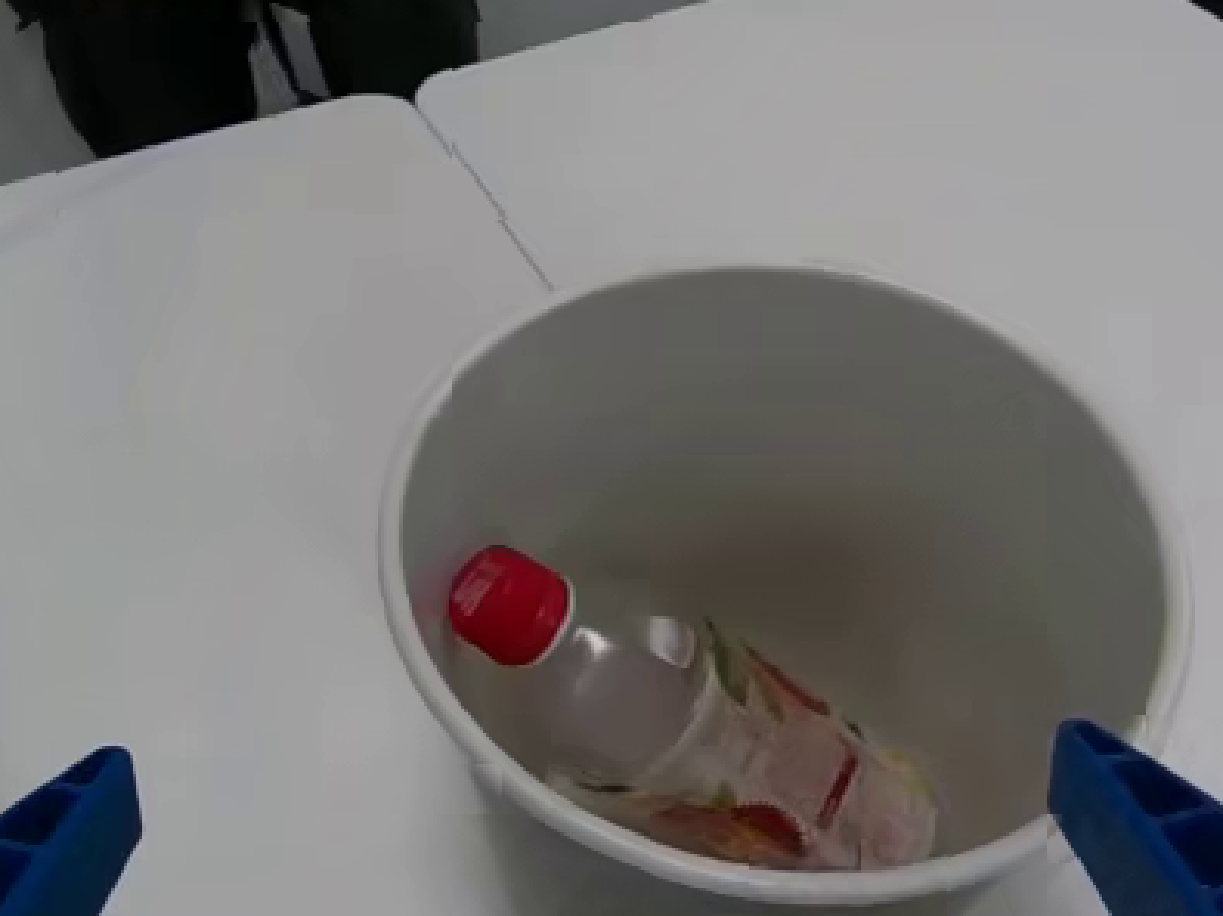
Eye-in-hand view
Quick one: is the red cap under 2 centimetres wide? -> no
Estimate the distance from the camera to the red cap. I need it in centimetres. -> roughly 36.7 centimetres
